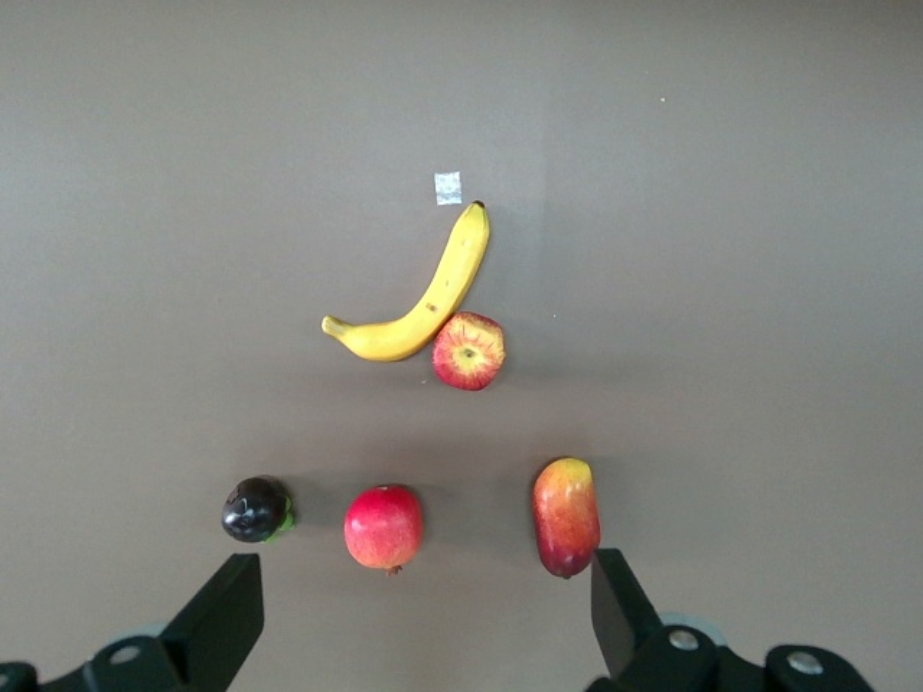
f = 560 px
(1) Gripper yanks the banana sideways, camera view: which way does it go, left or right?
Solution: right
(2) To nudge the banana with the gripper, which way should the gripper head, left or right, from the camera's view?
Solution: left
